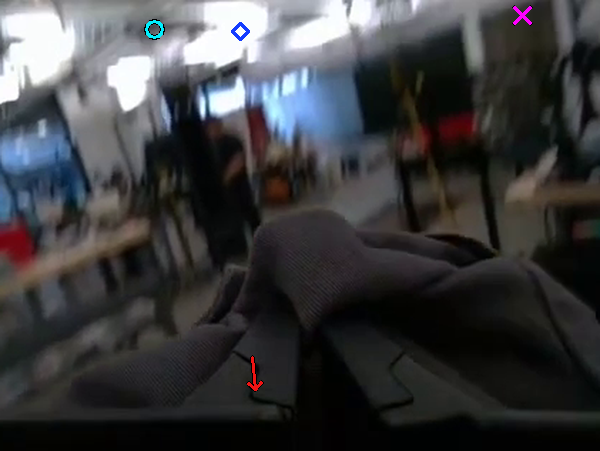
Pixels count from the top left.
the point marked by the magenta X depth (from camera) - 3.78 metres.
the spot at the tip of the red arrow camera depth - 0.06 metres.
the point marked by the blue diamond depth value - 4.66 metres.
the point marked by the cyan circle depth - 4.49 metres.
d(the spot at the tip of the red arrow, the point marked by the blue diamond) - 5.04 metres.
